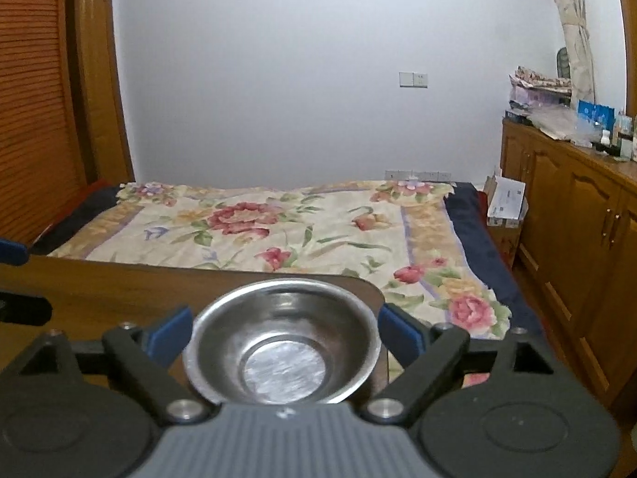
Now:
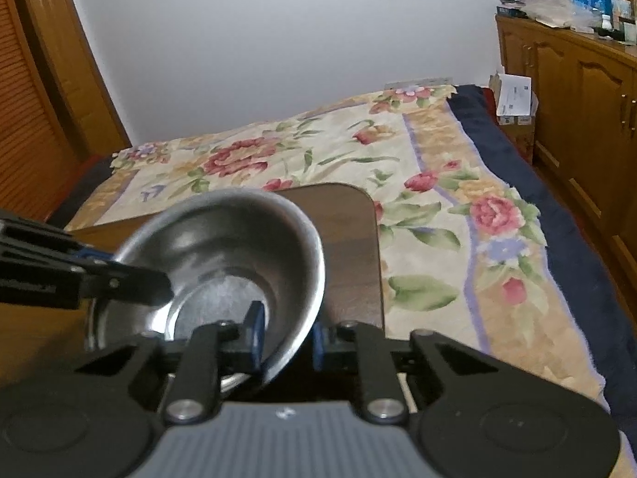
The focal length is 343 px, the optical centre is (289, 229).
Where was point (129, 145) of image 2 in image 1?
[133, 180]
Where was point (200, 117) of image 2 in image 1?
[206, 166]
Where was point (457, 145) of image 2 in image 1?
[446, 244]
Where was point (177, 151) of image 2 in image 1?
[183, 198]
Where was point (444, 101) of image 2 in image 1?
[441, 200]
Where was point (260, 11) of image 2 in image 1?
[285, 78]
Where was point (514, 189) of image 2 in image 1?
[492, 291]
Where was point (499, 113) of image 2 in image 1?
[490, 214]
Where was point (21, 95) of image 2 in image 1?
[49, 102]
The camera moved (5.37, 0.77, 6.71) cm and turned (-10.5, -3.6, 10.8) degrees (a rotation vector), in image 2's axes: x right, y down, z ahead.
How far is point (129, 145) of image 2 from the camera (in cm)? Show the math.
Match in image 1: (133, 180)
Lens distortion: too large to triangulate
Depth by eye ≈ 224.8 cm
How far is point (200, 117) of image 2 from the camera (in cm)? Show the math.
Match in image 1: (206, 166)
Lens distortion: too large to triangulate
Depth by eye ≈ 212.7 cm
